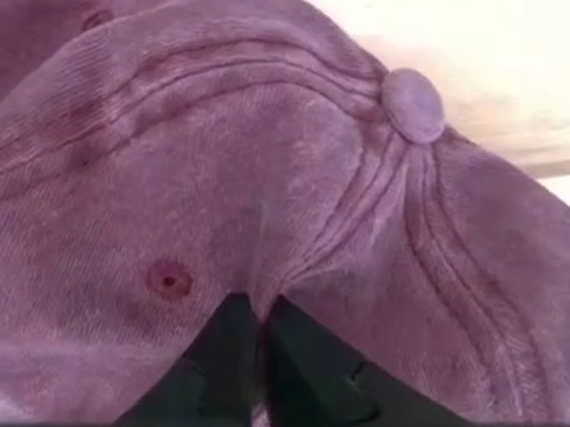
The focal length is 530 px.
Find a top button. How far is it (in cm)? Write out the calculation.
Position in the image: (414, 101)
Opposite edges: (394, 71), (433, 140)
Size in pixels = sqrt((433 - 394)^2 + (140 - 71)^2) = 79 px
True size: about 1.9 cm
Depth = focal length * true size / size in pixels = 530 * 1.9 / 79 = 12.7 cm
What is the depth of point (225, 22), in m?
0.115
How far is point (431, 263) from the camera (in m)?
0.116
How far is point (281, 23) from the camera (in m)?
0.118
